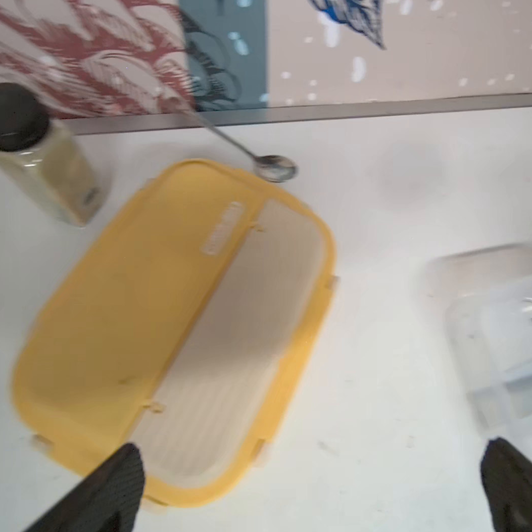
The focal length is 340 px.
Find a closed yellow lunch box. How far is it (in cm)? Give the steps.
Position in the image: (174, 328)
Opposite edges: (66, 278), (297, 386)
Apparent size = sqrt((297 - 66)^2 + (386 - 278)^2) = 255 px
Actual size ≈ 15.8 cm
Depth = focal length * actual size / apparent size = 340 * 15.8 / 255 = 21.1 cm
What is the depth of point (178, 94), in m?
0.38
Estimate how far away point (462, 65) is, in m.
0.46
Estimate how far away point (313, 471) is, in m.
0.27
